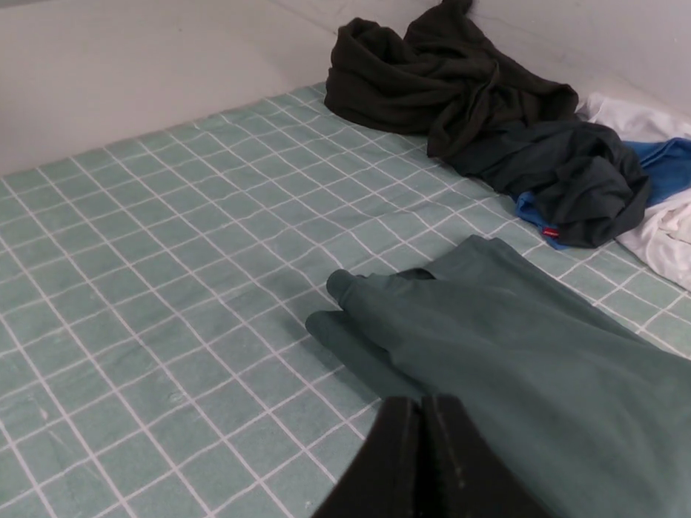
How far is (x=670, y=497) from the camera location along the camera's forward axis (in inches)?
16.64

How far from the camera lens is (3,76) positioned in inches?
40.51

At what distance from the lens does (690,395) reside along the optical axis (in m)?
0.49

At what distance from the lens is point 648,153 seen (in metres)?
0.75

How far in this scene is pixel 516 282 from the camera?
65.4cm

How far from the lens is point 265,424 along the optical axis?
53.0cm

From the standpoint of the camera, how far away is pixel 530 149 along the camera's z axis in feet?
2.48

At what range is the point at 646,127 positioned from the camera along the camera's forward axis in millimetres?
783

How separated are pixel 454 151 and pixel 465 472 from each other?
2.461ft

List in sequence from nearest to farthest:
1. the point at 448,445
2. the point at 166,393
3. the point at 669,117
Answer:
the point at 448,445, the point at 166,393, the point at 669,117

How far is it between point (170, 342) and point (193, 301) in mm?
56

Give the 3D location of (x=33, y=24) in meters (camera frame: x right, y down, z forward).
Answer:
(-0.527, -0.398, 1.202)

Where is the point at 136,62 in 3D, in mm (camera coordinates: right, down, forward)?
(-326, -308, 1095)

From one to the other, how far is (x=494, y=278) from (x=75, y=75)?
73.0 centimetres

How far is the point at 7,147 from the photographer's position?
871 mm

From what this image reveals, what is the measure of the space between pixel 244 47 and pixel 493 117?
53.5 cm

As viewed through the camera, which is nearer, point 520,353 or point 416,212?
point 520,353

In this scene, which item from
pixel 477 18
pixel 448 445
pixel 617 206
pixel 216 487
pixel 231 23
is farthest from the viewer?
pixel 231 23

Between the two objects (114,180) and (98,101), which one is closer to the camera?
(114,180)

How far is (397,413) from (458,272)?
57.1 cm

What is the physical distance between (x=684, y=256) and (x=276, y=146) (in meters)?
0.51

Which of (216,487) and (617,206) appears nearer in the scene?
(216,487)

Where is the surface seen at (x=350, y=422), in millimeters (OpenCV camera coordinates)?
(4, 130, 531)
